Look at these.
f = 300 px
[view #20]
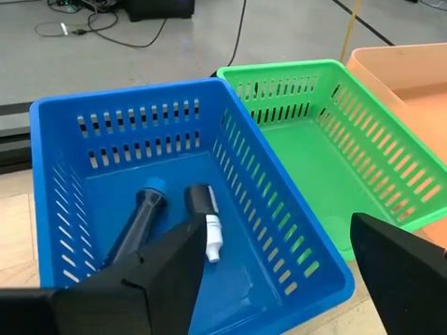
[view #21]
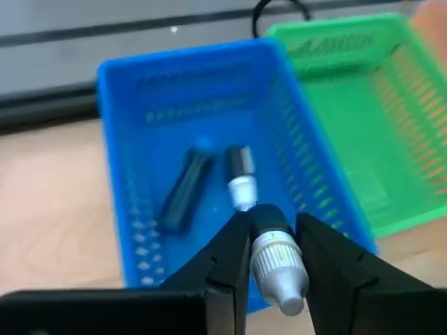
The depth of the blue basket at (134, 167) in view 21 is 18 cm.
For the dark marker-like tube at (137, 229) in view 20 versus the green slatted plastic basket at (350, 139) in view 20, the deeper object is the green slatted plastic basket.
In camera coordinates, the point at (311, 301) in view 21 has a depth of 8 cm.
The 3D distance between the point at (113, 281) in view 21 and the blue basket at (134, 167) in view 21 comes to 7 cm.
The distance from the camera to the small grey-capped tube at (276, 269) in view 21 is 8 cm.
